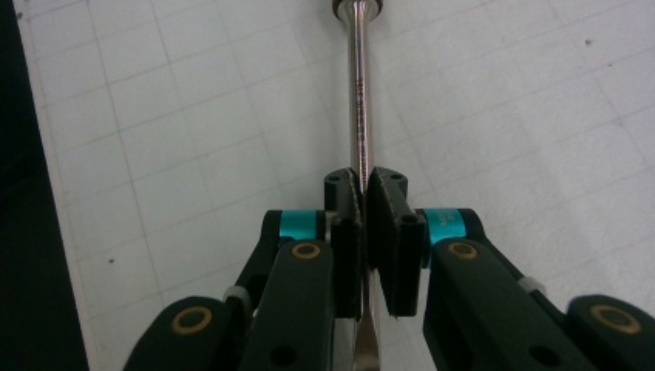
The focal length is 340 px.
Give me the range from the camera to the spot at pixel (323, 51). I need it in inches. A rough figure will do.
5 inches
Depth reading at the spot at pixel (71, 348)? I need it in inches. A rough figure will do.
4 inches
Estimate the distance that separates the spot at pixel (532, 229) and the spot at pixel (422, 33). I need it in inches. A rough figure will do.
3 inches
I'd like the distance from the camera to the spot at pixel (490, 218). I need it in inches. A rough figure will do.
4 inches
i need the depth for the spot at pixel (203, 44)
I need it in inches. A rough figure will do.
5 inches
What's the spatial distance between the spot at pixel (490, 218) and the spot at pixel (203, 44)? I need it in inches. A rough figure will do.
5 inches
